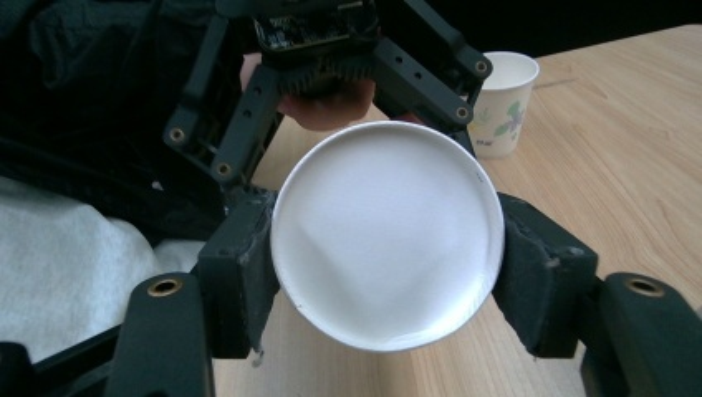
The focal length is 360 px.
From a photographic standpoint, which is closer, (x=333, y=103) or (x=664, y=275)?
(x=333, y=103)

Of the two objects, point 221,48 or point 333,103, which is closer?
point 221,48

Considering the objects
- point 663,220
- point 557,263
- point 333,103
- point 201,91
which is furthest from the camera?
point 663,220

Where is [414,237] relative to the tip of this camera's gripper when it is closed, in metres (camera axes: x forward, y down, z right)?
(-0.027, 0.003, 0.006)

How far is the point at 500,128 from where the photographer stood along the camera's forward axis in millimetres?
326

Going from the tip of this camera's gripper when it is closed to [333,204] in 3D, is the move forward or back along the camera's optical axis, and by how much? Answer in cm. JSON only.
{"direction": "back", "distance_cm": 2.7}

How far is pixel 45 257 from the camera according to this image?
241 millimetres

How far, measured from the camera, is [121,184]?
0.32 metres

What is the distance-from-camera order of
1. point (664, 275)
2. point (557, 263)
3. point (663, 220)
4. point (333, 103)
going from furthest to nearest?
1. point (663, 220)
2. point (664, 275)
3. point (333, 103)
4. point (557, 263)

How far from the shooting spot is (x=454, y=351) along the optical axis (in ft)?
0.75

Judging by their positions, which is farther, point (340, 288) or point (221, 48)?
point (221, 48)

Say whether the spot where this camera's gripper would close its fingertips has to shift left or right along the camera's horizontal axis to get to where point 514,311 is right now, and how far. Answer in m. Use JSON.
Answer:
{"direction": "right", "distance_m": 0.029}

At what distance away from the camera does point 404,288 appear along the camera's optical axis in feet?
0.28

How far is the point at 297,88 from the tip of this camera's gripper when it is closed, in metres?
0.07

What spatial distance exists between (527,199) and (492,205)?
25.5 cm

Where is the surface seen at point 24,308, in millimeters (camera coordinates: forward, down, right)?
(212, 65, -193)

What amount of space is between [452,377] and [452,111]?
16.1 cm

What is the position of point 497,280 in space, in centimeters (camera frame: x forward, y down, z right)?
(8.9, 2.0, 3.6)

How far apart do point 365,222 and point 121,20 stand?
28.6cm

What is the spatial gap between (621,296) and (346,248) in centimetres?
5.4

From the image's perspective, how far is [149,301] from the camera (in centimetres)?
6.3

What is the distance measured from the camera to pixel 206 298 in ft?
0.23

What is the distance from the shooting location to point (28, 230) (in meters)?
0.25

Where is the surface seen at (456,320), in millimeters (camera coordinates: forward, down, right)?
(82, 28, 24)

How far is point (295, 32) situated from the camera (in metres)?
0.14

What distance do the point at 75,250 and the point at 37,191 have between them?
0.245 ft
